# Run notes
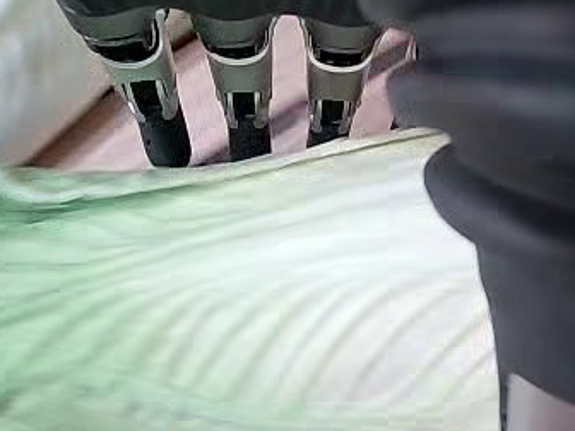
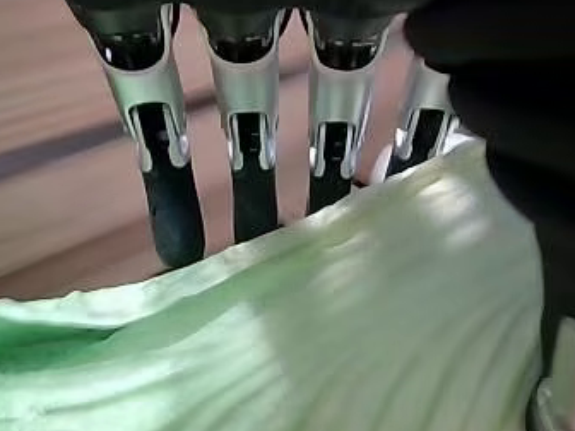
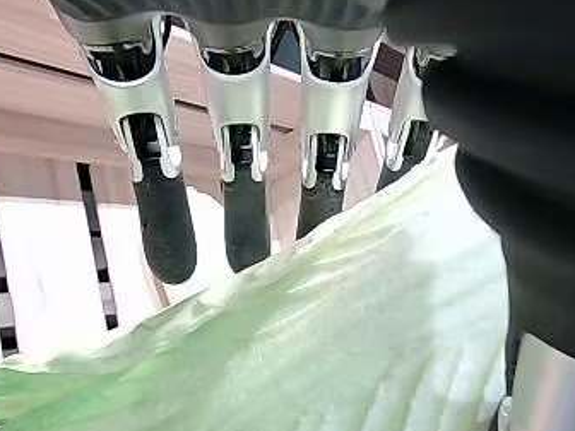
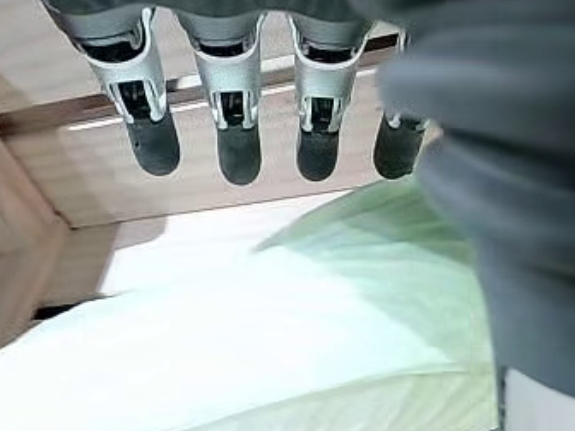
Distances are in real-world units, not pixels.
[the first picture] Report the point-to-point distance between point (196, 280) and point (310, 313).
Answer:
2.8cm
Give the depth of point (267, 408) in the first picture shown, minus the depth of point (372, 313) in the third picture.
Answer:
-2.4cm
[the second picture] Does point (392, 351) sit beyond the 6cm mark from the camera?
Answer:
Yes
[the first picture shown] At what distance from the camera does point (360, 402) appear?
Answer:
10.2cm
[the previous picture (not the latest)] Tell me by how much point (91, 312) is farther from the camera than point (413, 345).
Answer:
28.9cm
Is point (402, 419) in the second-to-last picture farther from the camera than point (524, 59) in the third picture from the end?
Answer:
Yes
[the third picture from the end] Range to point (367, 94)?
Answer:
14.0cm
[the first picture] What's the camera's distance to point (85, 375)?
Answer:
11.8cm
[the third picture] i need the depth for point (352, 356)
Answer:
12.9cm
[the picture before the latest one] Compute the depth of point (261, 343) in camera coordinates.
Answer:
14.2cm
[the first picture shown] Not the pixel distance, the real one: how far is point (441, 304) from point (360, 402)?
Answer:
2.5cm
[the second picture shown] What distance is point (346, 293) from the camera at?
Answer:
13.7cm
